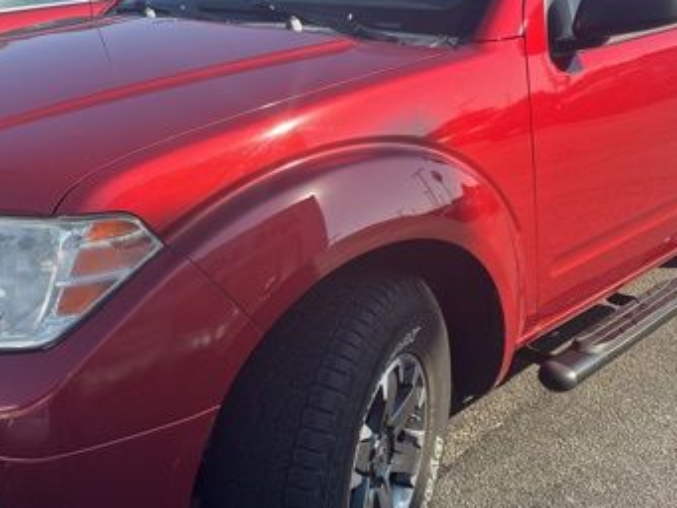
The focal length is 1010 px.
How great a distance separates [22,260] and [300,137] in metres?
0.60

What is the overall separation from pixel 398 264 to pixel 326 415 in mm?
487

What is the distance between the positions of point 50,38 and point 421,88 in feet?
3.82

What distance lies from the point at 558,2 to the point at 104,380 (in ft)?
5.47

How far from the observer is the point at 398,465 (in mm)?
2563

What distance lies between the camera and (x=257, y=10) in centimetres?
303

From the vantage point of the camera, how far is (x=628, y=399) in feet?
11.8

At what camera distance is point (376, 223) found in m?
2.19

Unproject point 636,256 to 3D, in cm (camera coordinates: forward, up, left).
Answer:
(330, -1, -99)

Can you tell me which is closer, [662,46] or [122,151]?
[122,151]

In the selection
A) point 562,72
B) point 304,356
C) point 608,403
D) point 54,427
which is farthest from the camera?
point 608,403

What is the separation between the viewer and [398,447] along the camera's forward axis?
100 inches

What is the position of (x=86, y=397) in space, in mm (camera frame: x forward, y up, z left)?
(1814, -249, 435)

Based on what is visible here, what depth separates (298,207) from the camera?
2051mm

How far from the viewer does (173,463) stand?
197cm

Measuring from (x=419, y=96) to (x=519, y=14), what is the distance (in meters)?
0.47

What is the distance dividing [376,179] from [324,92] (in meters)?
0.23

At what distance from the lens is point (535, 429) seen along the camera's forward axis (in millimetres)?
3429

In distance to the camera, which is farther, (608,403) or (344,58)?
(608,403)

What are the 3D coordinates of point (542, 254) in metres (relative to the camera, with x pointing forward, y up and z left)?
(2.80, 0.00, -0.57)

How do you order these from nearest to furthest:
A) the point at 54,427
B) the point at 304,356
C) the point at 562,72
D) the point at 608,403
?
the point at 54,427 < the point at 304,356 < the point at 562,72 < the point at 608,403

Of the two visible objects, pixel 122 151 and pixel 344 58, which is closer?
pixel 122 151

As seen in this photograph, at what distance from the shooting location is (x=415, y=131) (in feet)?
7.68
